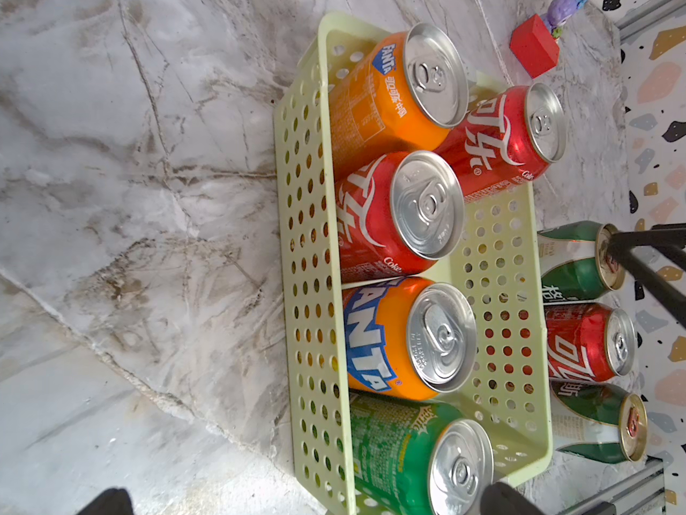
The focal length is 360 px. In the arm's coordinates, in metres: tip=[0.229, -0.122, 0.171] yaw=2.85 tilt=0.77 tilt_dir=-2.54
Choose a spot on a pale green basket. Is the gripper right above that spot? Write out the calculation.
Pale green basket: at (299, 243)
Spot straight below the gripper: (175, 407)
Offset right in the picture ≈ 0.068 m
Offset up in the picture ≈ 0.101 m
Picture right, in the arm's axes = (cos(yaw), sin(yaw)) = (cos(2.85), sin(2.85)) = (-0.958, 0.287)
Picture up, in the arm's axes = (-sin(yaw), cos(yaw)) = (-0.287, -0.958)
Move = offset right × picture right + offset up × picture up = 0.068 × (-0.958, 0.287) + 0.101 × (-0.287, -0.958) = (-0.094, -0.077) m
New position = tip + move = (0.229, -0.122) + (-0.094, -0.077) = (0.135, -0.199) m
Distance to move = √((-0.094)² + (-0.077)²) = 0.122 m
Lined up (within 0.02 m)? 0.122 ≥ 0.02, so no
